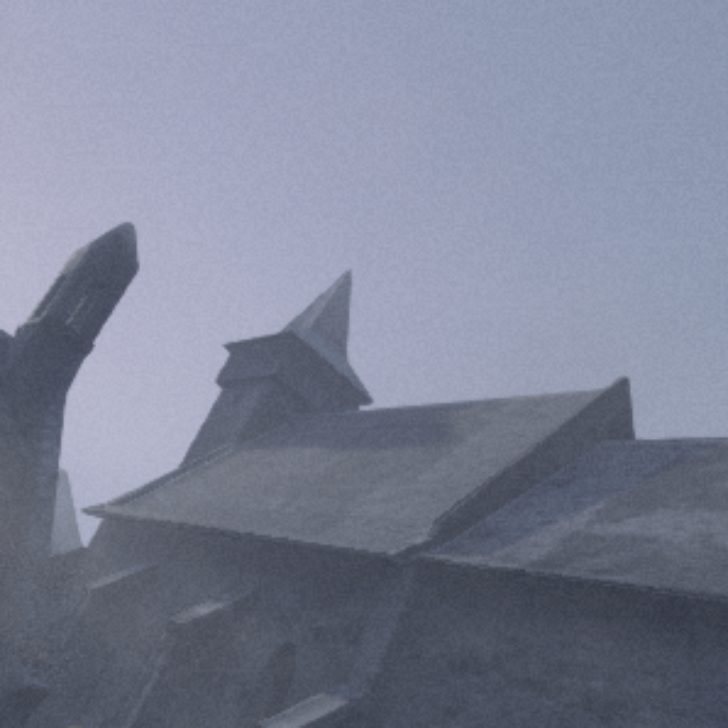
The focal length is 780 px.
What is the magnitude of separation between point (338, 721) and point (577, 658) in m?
3.85

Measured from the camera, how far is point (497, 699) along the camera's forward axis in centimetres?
1112

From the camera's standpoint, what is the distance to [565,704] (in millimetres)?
10381

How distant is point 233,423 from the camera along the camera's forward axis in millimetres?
26854

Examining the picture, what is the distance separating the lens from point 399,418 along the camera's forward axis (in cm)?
2236

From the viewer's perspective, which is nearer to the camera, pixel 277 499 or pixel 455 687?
pixel 455 687

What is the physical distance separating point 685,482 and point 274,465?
38.4 feet

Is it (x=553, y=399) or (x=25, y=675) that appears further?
(x=553, y=399)

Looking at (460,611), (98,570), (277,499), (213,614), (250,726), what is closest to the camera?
(460,611)

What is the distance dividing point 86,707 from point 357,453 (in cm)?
869

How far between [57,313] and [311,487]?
715cm

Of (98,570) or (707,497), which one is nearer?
(707,497)

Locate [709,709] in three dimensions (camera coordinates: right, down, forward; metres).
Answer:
(4.02, 4.04, 9.14)

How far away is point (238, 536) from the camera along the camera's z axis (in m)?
16.7

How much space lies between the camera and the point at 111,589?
60.7ft

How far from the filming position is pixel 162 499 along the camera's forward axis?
22.4 m

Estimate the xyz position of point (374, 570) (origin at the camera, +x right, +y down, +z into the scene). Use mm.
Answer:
(196, 3699, 13881)

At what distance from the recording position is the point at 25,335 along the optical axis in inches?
693

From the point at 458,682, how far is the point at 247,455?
13646mm

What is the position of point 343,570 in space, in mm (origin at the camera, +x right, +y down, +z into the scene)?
(-384, 3857, 14467)

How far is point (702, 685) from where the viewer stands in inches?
368

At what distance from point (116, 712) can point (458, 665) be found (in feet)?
29.4

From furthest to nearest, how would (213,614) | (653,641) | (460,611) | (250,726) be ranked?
(213,614)
(250,726)
(460,611)
(653,641)
